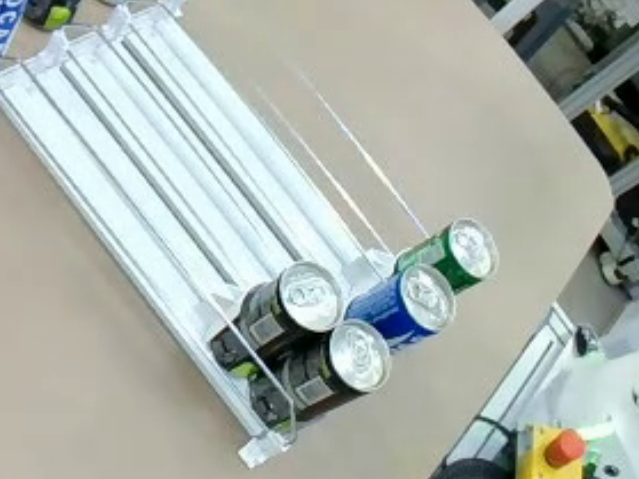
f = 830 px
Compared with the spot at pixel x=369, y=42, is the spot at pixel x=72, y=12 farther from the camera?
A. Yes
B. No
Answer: B
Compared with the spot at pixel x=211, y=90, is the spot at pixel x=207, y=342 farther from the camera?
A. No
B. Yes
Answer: A
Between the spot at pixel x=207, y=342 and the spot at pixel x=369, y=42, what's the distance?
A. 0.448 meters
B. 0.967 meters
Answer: A
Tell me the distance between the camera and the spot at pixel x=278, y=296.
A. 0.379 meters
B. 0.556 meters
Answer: B
